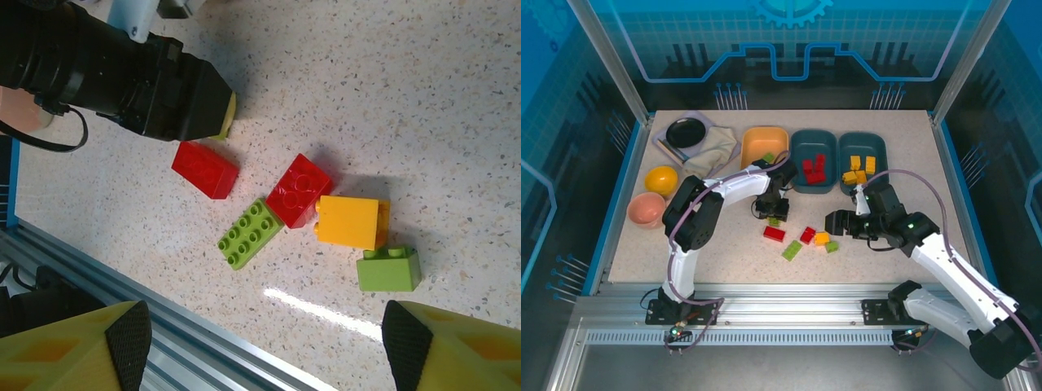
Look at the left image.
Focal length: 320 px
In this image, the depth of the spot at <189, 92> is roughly 22.6 cm.
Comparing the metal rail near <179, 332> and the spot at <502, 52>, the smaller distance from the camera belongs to the spot at <502, 52>.
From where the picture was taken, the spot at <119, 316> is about 7.8 cm away.
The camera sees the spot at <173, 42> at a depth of 21.4 cm.
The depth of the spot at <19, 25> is 15.7 cm.
